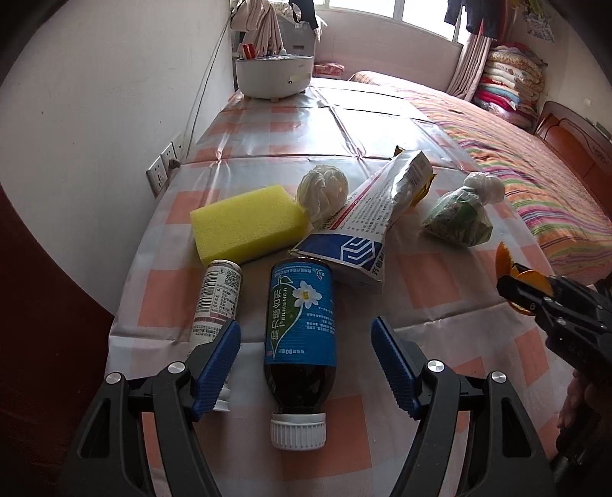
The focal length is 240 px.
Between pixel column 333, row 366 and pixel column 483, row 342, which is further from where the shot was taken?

Pixel column 483, row 342

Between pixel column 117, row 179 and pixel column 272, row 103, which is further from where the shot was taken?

Pixel column 272, row 103

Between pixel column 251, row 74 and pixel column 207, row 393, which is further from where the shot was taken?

Pixel column 251, row 74

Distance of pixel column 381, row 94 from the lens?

63.1 cm

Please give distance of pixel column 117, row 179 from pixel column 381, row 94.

82.2 cm

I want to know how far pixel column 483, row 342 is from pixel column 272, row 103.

59.7 cm

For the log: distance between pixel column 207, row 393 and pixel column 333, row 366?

7.0 cm

